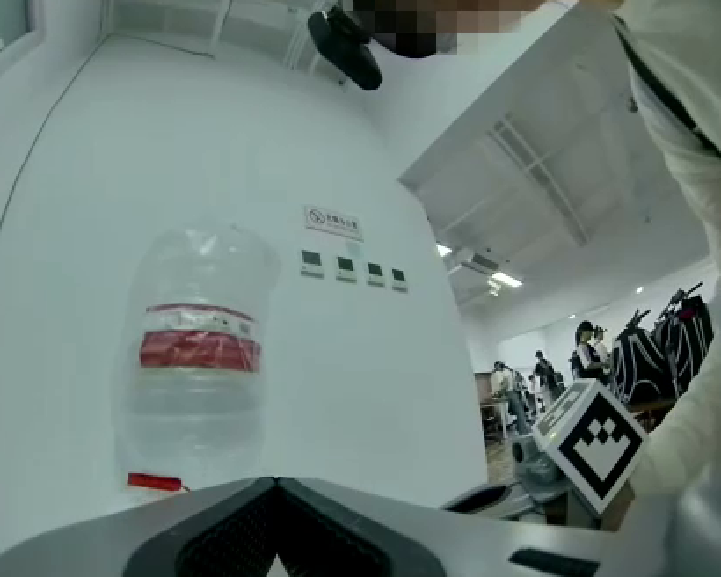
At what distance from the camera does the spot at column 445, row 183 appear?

The camera is 385.6 centimetres from the spot at column 445, row 183.

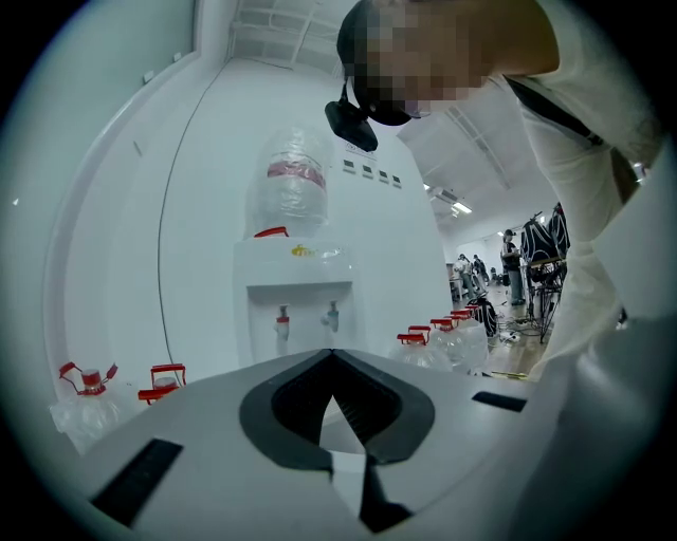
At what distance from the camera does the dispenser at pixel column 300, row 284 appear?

The camera is 34.0 centimetres from the dispenser at pixel column 300, row 284.

